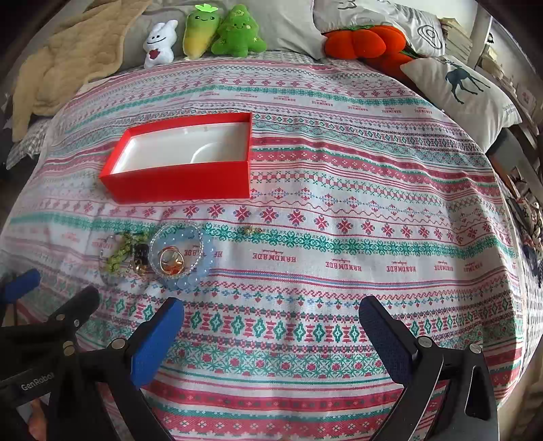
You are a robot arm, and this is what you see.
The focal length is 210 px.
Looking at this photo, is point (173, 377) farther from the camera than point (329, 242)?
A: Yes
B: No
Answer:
B
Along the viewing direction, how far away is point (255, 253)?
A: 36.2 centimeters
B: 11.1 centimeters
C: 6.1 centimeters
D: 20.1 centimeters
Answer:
D
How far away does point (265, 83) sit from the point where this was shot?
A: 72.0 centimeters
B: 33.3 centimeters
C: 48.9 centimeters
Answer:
B
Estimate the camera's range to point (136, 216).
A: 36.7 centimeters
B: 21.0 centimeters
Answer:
B
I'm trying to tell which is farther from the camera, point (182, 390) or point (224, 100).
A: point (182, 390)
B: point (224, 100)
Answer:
B
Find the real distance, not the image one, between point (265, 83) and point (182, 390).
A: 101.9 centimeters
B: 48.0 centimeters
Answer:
B
